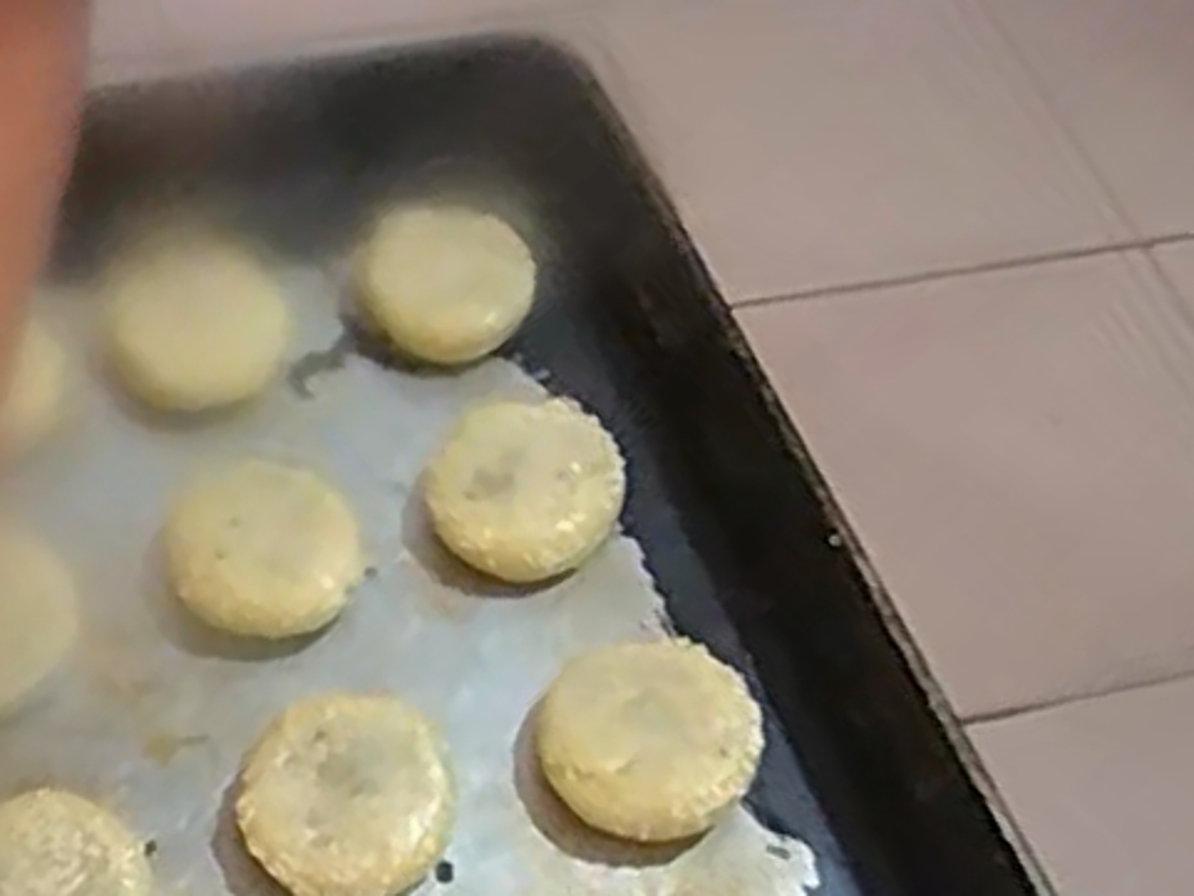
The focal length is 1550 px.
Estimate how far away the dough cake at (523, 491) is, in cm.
48.0
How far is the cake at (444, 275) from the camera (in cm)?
52.6
